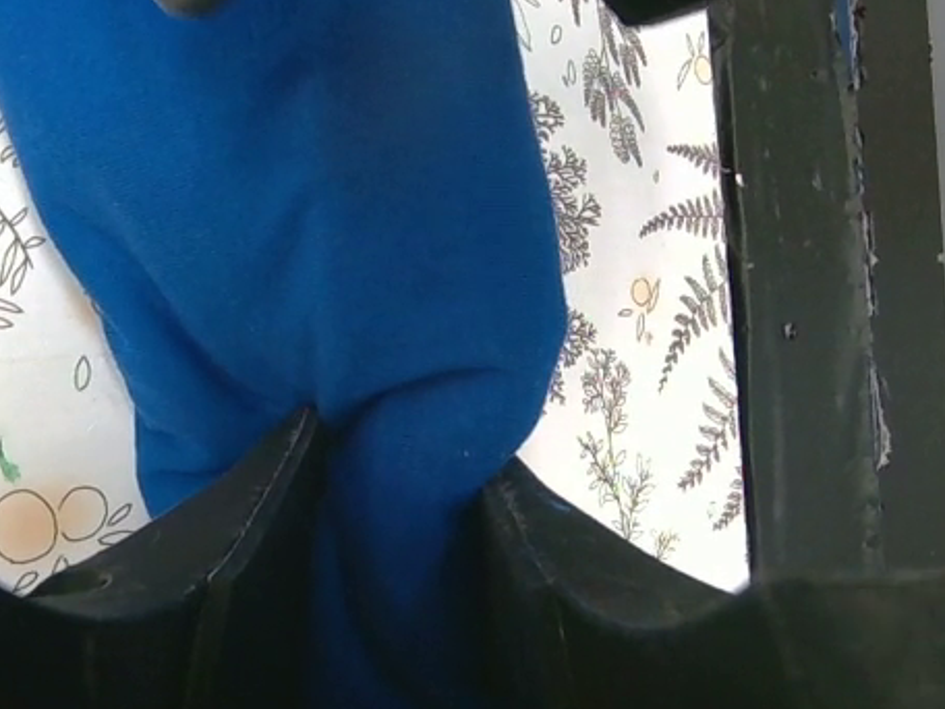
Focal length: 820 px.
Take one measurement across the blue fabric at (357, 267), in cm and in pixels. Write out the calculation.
Actual size ≈ 7.8 cm
Edges: (116, 358), (547, 197)
Size in the image = √((547 − 116)² + (358 − 197)²) = 460 px
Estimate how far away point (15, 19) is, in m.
0.123
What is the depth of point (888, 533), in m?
0.284
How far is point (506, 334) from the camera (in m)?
0.117
